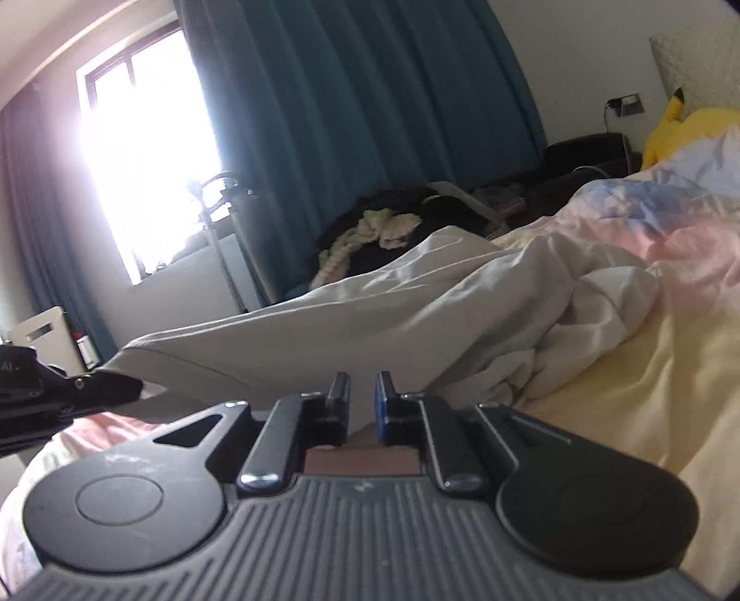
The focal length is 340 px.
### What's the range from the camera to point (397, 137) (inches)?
58.9

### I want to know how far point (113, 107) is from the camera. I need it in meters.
1.334

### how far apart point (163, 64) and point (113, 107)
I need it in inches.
14.8

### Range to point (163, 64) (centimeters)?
132.8

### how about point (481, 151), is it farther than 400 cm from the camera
no

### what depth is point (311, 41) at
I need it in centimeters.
131.2

